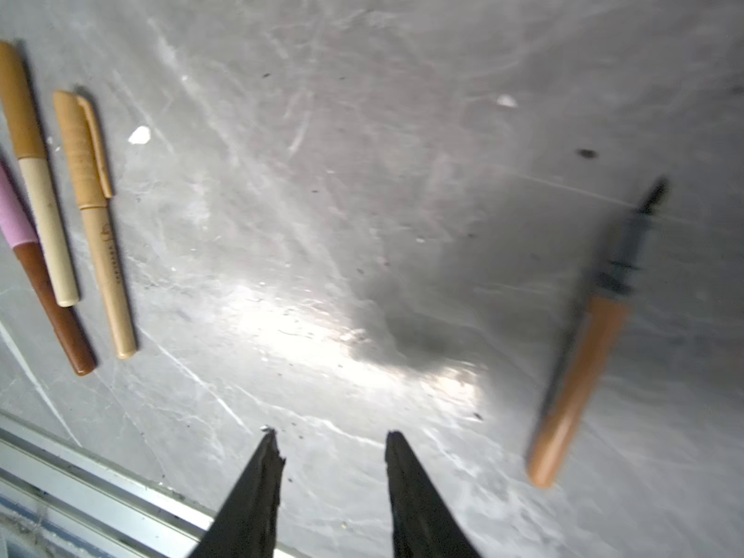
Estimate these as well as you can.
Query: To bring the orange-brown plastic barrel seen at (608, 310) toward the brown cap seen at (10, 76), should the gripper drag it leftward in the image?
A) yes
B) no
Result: A) yes
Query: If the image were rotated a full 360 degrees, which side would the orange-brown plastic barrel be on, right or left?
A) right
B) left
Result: A) right
